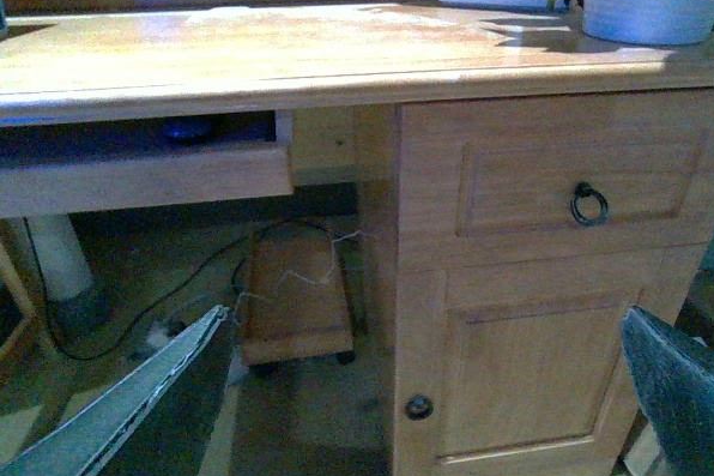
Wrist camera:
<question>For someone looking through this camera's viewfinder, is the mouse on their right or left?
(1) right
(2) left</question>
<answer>(2) left</answer>
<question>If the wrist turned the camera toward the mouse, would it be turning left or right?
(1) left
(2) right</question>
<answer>(1) left</answer>
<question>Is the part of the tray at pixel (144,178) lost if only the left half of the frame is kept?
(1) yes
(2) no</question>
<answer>(2) no</answer>
